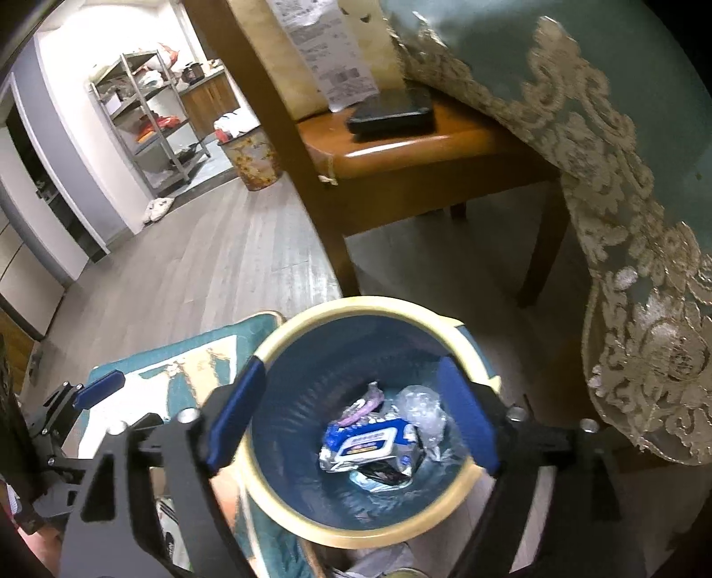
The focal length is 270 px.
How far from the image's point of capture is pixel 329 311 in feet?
1.009

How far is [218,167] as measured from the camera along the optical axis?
170.0 cm

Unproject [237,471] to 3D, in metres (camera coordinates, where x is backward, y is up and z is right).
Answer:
(-0.236, -0.202, -0.129)

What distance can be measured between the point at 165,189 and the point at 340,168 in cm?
225.7

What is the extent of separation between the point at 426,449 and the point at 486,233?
0.570m

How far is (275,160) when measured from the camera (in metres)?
1.141

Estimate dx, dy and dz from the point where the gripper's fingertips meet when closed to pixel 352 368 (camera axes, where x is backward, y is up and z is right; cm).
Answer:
(-26.1, -7.8, -0.1)

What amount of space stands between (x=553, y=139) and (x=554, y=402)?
28.0cm

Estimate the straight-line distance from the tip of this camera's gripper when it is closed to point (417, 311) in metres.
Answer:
0.162

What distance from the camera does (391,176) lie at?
0.748 ft

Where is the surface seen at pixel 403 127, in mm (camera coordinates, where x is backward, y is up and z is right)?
(-206, 143, 44)

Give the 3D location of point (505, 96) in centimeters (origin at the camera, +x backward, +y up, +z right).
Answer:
(-14.7, 15.1, 11.8)

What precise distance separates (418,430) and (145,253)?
5.142ft

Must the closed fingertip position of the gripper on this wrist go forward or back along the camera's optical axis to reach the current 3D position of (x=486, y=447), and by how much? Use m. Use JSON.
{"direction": "back", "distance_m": 0.061}

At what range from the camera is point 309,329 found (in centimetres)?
31.0

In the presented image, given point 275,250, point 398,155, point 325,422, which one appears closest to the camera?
point 398,155

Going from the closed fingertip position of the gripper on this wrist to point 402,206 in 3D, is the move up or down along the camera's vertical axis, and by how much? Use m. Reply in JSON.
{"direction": "up", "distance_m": 0.119}

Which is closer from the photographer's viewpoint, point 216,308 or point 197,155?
point 216,308

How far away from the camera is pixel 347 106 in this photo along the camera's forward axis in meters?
0.327

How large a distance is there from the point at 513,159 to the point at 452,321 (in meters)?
0.179

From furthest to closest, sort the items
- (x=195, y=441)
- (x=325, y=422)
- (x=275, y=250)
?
(x=275, y=250)
(x=325, y=422)
(x=195, y=441)

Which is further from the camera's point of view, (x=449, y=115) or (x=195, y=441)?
(x=449, y=115)

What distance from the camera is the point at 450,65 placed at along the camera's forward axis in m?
0.182

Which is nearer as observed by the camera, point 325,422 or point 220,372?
point 220,372

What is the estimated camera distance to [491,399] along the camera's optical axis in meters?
0.084

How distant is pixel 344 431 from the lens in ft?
1.328

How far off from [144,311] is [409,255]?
3.309 ft
